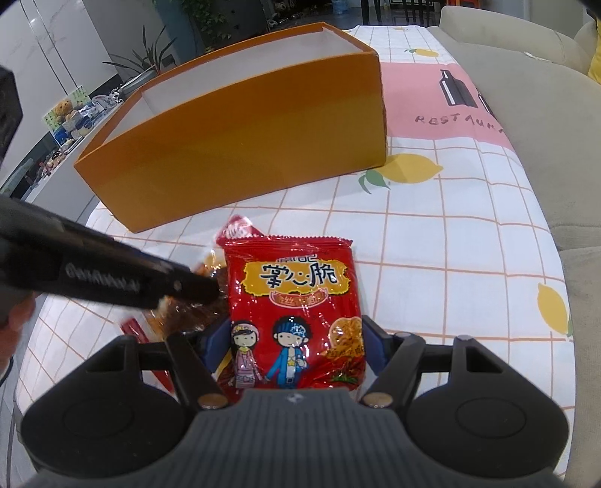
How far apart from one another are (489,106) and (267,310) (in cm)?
41.6

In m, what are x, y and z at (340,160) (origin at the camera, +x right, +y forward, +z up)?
(0.040, 0.245, 0.085)

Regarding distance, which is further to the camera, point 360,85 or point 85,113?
point 85,113

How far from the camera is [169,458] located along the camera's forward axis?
3.6 cm

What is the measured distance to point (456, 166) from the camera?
0.23m

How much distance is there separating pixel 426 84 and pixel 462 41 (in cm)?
46.5

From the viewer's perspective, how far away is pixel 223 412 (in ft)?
0.17

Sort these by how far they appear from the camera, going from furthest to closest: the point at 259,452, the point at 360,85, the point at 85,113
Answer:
1. the point at 85,113
2. the point at 360,85
3. the point at 259,452

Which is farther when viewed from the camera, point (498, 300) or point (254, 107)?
point (254, 107)

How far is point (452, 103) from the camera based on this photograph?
0.29 m

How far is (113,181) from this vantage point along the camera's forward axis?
226 mm

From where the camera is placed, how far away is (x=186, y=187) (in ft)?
0.82

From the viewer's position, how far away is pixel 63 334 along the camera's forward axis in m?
0.23

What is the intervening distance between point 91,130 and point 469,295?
6.132 ft

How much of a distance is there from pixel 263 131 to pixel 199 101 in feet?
0.19

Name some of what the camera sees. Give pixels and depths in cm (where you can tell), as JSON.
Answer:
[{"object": "red crisp-noodle packet", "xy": [297, 319], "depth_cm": 13.2}, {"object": "beige sofa", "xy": [526, 101]}, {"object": "brown snack", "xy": [180, 312], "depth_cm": 17.6}, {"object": "open orange box", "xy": [240, 139], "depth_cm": 21.6}]

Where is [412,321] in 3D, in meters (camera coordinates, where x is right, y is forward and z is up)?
(0.074, 0.167, -0.043)

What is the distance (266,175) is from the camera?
251mm
